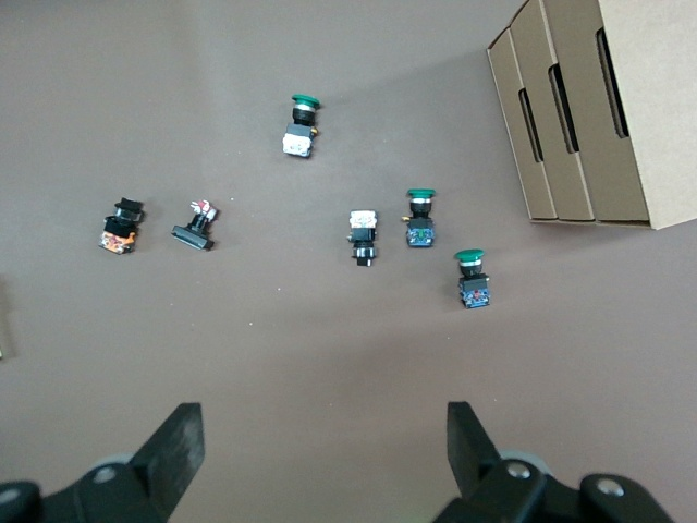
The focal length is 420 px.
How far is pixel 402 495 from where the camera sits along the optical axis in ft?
2.11

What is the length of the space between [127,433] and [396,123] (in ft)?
2.02

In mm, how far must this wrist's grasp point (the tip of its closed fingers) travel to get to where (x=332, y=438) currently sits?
517

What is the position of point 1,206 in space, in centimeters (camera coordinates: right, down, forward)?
(-51.2, -8.3, 61.1)

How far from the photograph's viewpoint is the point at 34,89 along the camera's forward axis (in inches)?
23.28

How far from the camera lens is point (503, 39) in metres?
0.51

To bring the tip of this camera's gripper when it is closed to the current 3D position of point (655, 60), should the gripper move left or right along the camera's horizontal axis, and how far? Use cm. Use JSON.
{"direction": "right", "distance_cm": 24.9}

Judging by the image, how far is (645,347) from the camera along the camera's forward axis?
608 mm

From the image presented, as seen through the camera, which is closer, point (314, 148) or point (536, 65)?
point (536, 65)

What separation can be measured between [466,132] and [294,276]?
0.32 metres

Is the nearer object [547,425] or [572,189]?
[572,189]

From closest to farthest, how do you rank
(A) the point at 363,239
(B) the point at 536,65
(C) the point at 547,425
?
(B) the point at 536,65 → (A) the point at 363,239 → (C) the point at 547,425

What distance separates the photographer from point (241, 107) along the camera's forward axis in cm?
58.6

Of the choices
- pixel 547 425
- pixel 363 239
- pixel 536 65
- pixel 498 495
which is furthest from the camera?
pixel 547 425

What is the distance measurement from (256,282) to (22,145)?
0.39 metres

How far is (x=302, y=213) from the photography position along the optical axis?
60.0 centimetres

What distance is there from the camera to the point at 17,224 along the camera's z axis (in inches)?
24.16

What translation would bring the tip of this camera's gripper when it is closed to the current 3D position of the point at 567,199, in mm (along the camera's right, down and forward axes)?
(251, -130, 301)

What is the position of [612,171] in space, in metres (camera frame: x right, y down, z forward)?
(0.232, -0.081, 0.371)

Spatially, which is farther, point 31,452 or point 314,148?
point 31,452

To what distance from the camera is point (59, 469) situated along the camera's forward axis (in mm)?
657

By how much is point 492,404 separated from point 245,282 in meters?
0.41

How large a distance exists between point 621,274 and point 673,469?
12.19 inches

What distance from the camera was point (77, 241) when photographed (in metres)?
0.61

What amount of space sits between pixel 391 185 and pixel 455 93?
153 mm

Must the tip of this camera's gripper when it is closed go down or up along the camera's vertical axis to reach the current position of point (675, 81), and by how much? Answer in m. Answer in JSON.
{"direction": "up", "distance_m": 0.203}

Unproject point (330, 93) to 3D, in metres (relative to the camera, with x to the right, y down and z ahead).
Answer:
(-0.029, -0.235, 0.580)
